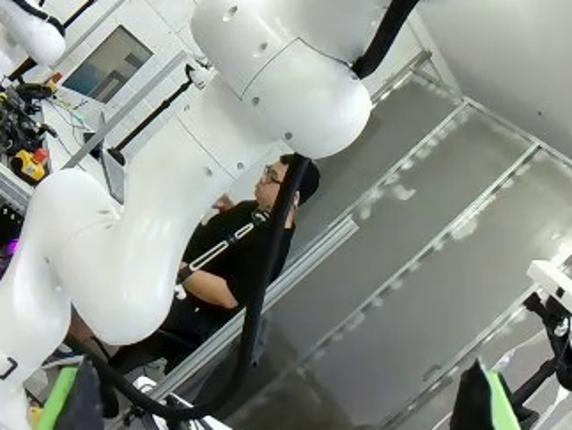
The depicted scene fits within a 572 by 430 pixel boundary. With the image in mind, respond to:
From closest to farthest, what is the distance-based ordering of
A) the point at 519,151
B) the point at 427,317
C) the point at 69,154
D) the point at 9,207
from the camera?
the point at 9,207 → the point at 69,154 → the point at 427,317 → the point at 519,151

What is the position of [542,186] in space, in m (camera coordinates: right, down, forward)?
(1.272, -0.142, 3.017)

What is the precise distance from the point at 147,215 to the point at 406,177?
9.890ft

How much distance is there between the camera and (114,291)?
687 mm

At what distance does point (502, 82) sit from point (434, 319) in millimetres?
1334

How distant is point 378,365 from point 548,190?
1190 mm

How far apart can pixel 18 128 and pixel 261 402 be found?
1.89 metres

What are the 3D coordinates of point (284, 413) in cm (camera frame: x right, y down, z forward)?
(-0.1, 97.4, 306.4)

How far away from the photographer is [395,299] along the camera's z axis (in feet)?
10.24

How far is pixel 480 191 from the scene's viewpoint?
3.22 metres

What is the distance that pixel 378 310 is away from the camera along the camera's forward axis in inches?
123.74

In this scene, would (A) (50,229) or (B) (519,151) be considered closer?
(A) (50,229)

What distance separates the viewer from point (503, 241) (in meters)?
2.98

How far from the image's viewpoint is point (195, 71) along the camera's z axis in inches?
115.46

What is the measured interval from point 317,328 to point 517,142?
4.733ft

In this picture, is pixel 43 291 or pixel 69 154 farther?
pixel 69 154

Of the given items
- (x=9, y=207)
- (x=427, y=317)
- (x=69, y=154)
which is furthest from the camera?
(x=427, y=317)

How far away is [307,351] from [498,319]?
997 millimetres

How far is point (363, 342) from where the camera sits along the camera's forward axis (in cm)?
307.2

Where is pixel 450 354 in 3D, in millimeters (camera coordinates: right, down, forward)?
(742, 621, 2775)

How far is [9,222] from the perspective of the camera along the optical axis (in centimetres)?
188.7

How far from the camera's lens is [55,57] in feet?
5.42
